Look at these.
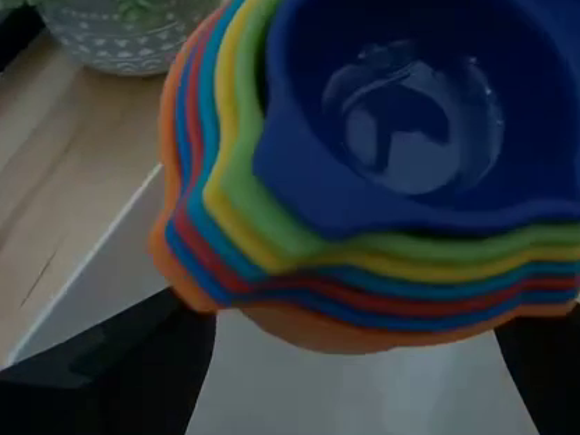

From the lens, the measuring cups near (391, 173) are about 8.1 centimeters away.
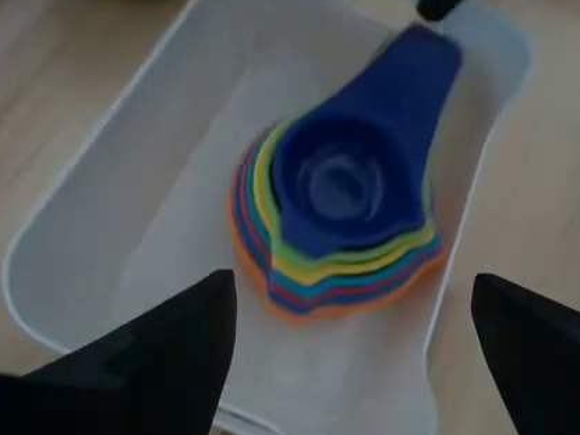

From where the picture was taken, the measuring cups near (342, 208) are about 16.7 centimeters away.
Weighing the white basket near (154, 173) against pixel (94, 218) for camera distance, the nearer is pixel (94, 218).
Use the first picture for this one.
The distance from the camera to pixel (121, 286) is 14.0 centimeters.
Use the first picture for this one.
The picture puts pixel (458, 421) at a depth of 17.8 centimeters.
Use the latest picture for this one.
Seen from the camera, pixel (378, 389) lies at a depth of 21.2 centimeters.
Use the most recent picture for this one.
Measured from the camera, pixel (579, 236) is 25.5 centimeters away.
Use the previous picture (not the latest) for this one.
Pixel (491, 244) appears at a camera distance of 6.3 centimeters.
